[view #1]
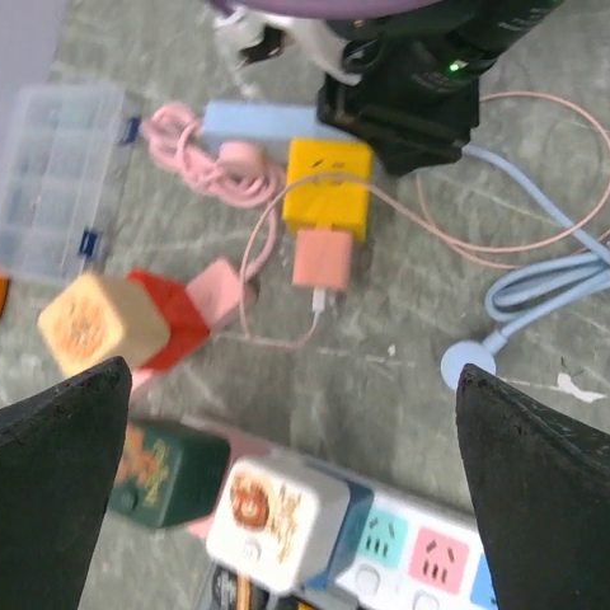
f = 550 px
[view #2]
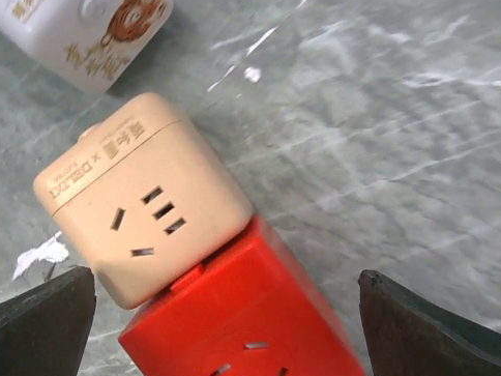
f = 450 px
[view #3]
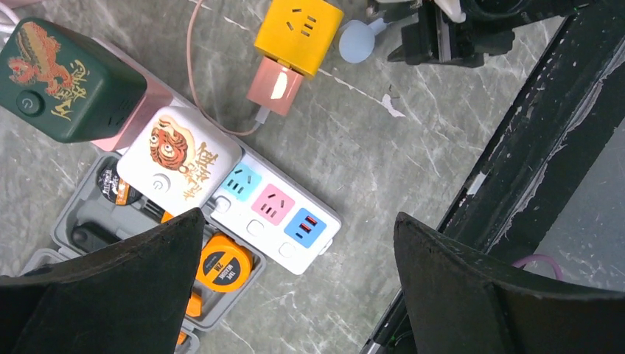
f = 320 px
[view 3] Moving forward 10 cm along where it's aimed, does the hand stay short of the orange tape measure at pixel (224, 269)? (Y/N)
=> N.
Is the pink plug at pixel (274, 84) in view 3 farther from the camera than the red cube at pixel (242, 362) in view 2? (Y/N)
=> Y.
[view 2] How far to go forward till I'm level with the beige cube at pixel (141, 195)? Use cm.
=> 2.1 cm.
